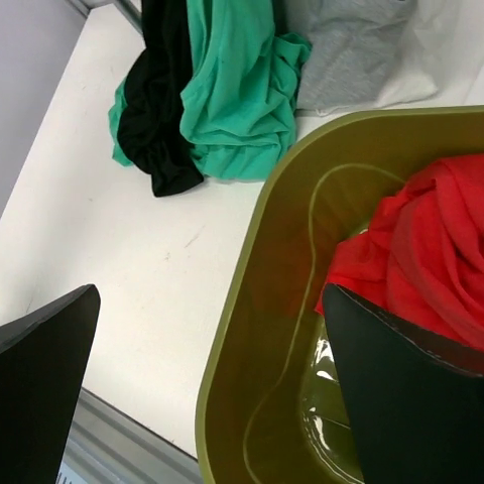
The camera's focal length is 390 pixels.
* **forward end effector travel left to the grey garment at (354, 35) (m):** 0.314
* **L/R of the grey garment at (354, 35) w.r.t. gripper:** right
